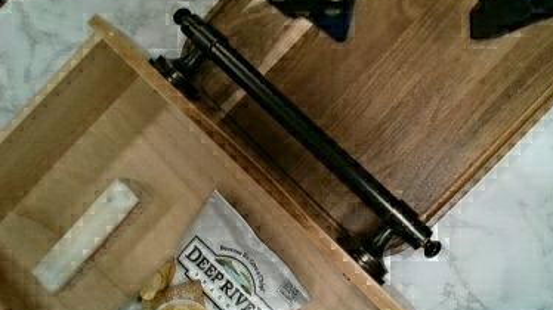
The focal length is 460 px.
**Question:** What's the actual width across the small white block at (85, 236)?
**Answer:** Around 1.2 inches

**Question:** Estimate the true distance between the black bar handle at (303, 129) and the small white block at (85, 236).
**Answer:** Around 8.5 inches

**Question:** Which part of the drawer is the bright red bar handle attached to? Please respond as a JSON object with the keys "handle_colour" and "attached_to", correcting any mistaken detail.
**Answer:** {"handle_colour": "black, not bright red", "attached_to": "the front of the drawer"}

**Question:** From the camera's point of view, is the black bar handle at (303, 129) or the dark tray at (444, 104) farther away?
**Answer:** The dark tray

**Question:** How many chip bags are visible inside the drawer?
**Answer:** One chip bag

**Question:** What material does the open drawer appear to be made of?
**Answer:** Pale wood

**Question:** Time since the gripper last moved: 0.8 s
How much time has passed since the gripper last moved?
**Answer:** 0.8 s

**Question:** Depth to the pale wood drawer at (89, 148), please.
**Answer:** Around 17.8 inches

